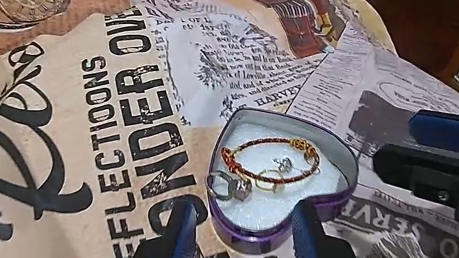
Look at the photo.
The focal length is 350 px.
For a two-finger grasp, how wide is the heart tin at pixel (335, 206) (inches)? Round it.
It's about 4 inches across.

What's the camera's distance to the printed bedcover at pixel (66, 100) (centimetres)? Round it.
Depth: 27 centimetres.

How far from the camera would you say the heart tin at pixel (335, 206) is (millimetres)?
That's 214 millimetres.

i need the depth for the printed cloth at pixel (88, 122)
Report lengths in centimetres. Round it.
26 centimetres from the camera.

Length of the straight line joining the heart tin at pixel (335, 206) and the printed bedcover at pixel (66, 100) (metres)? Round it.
Best guess: 0.23 metres.

